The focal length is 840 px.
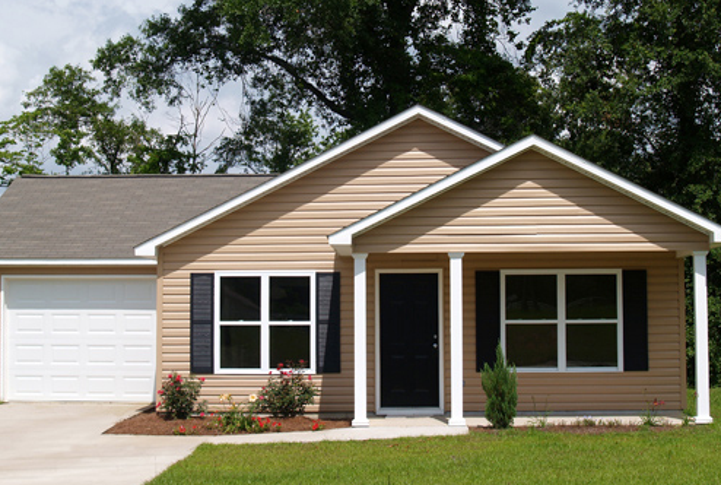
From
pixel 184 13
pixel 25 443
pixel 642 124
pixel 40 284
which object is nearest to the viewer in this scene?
pixel 25 443

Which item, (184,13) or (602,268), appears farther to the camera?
(184,13)

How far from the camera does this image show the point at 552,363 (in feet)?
43.4

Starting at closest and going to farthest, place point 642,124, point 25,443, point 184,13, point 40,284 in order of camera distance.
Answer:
point 25,443
point 40,284
point 642,124
point 184,13

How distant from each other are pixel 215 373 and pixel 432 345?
3498 mm

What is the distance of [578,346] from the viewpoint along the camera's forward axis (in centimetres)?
1317

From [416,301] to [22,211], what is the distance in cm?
880

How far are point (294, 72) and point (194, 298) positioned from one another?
1684cm

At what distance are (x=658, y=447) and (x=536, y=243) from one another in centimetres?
320

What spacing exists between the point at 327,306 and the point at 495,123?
15.8m

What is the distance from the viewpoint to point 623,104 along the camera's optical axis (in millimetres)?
21382

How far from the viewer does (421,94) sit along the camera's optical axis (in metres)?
27.0

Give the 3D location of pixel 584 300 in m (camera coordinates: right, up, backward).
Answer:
(3.52, -0.91, -13.18)

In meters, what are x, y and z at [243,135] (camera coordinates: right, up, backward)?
(-4.29, 3.92, -30.52)

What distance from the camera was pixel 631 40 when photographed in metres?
21.7

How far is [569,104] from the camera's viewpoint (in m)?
23.1

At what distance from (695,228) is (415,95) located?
16.9 m

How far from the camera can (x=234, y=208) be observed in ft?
43.6

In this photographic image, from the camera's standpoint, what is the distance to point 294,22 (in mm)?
25563

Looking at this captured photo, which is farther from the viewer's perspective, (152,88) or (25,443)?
(152,88)

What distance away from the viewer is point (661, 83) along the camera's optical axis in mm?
20620

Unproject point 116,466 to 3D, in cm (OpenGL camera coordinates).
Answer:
(-285, -261, -972)

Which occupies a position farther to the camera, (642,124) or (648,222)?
(642,124)
